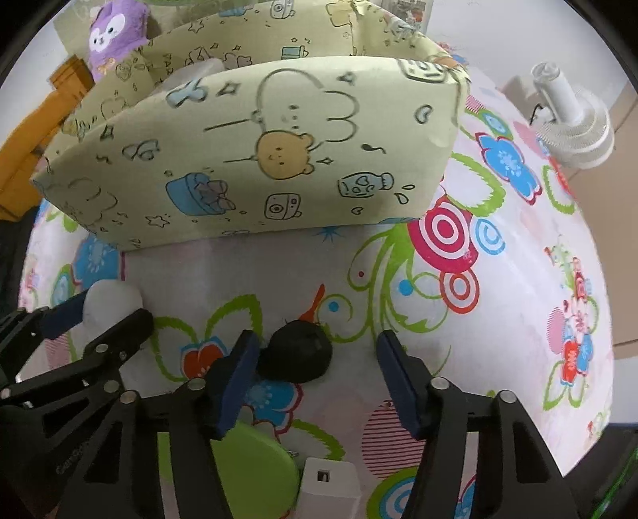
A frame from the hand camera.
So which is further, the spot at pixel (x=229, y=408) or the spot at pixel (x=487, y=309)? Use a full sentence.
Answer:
As for the spot at pixel (x=229, y=408) and the spot at pixel (x=487, y=309), the farther away is the spot at pixel (x=487, y=309).
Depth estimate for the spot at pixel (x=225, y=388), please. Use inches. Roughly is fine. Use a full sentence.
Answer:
The range from the camera to the spot at pixel (x=225, y=388) is 3 inches.
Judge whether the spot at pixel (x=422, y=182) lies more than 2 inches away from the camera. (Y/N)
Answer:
Y
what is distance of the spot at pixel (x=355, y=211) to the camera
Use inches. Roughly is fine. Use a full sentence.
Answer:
The spot at pixel (x=355, y=211) is at a depth of 5 inches.
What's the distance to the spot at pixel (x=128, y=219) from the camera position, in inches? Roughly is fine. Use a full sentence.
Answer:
Looking through the camera, the spot at pixel (x=128, y=219) is about 4 inches away.
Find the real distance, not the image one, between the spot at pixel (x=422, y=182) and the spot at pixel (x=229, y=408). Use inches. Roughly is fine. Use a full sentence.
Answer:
As the crow flies, the spot at pixel (x=422, y=182) to the spot at pixel (x=229, y=408) is 5 inches.
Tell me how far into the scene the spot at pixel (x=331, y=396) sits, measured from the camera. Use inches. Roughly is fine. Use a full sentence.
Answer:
From the look of it, the spot at pixel (x=331, y=396) is 4 inches from the camera.
